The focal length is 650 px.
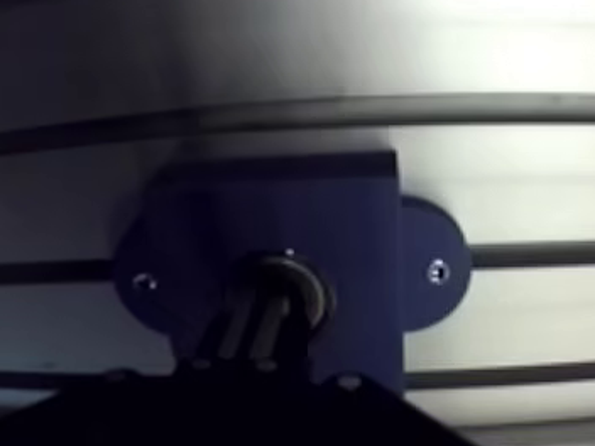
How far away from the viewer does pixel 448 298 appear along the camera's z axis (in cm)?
19.9

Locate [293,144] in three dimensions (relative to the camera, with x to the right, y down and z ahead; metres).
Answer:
(-0.001, -0.024, 0.199)

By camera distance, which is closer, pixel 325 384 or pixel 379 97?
pixel 325 384

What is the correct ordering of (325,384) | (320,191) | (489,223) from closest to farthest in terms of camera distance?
(325,384) < (320,191) < (489,223)

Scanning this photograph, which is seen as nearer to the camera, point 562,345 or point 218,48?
point 218,48

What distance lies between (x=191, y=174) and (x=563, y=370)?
0.15 m

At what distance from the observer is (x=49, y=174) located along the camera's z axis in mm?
213

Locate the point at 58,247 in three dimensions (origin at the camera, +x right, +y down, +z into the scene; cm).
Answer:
(-8.7, 0.8, 22.3)

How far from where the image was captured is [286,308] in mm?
171

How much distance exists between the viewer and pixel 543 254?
0.21 metres

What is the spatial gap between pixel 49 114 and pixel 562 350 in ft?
0.65

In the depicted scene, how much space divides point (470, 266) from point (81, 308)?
14.1cm

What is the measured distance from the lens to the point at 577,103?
18.7cm

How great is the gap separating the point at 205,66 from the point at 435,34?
2.72 inches

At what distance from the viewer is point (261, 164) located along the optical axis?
7.61 inches

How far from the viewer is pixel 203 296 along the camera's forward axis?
19.8 centimetres

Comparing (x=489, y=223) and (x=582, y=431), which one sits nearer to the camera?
(x=489, y=223)

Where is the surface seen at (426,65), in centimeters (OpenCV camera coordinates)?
(3.7, -4.7, 18.5)

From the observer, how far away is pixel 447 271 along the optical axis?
0.645 feet

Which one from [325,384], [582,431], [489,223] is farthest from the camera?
[582,431]

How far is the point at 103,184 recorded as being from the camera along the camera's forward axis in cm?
21.2

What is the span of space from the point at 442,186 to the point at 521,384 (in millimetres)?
86

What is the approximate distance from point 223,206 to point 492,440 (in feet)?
0.45
